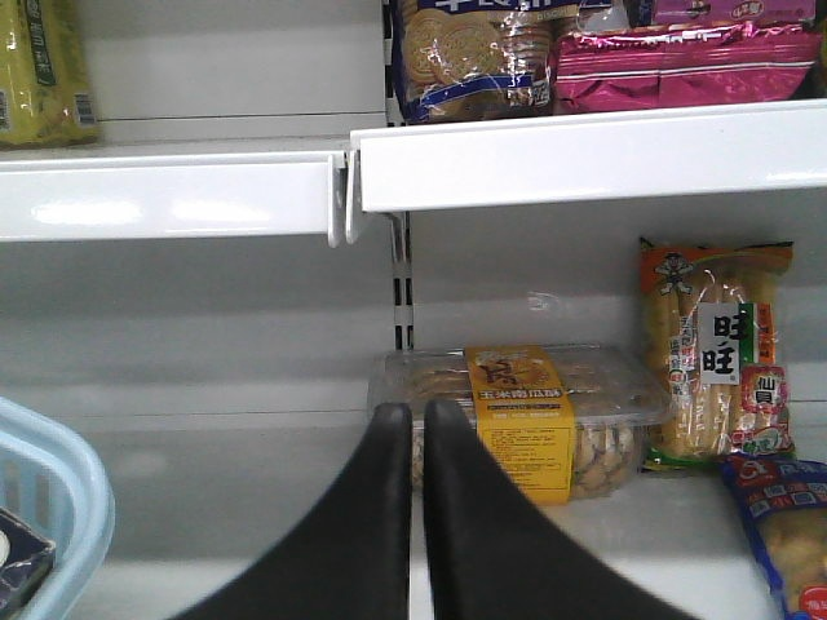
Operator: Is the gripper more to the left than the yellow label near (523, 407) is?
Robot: Yep.
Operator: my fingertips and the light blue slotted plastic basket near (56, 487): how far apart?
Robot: 248 millimetres, roughly.
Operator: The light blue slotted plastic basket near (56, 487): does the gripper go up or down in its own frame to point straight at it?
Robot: Shift down.
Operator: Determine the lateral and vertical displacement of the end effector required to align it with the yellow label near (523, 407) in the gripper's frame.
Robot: You'd move 91 millimetres to the right and 196 millimetres down.
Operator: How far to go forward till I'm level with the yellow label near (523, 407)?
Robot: 333 millimetres from the fingertips.
